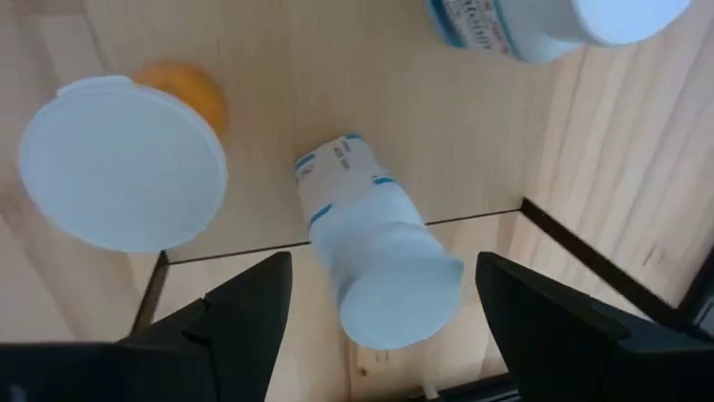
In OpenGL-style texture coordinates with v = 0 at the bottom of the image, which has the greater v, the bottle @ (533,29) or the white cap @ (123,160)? The bottle
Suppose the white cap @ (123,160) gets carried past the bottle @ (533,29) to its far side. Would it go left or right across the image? Right
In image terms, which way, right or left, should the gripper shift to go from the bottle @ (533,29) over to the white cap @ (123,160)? Left
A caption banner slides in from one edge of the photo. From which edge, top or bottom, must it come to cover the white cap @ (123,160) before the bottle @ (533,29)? Bottom
